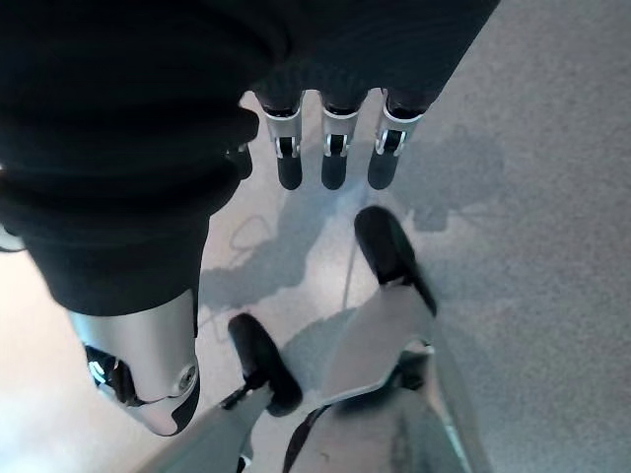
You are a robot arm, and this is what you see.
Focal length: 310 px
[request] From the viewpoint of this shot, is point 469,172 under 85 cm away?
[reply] yep
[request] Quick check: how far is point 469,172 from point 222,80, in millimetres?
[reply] 480 mm
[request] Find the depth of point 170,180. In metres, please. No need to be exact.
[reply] 0.06 m
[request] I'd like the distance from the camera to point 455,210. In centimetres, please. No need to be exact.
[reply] 47 cm
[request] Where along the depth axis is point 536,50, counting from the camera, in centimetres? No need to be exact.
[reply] 41 cm
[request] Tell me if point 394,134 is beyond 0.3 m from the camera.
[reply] nope
